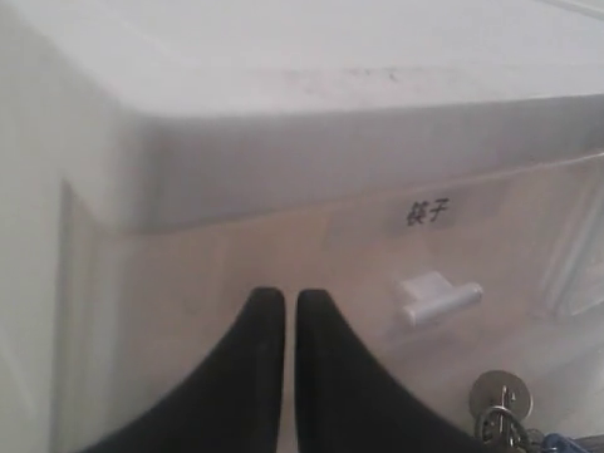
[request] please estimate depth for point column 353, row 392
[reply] 7.9 cm
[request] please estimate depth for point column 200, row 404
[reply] 7.5 cm
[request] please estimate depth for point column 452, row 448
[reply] 6.5 cm
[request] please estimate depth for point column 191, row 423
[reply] 7.0 cm
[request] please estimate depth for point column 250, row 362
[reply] 8.6 cm
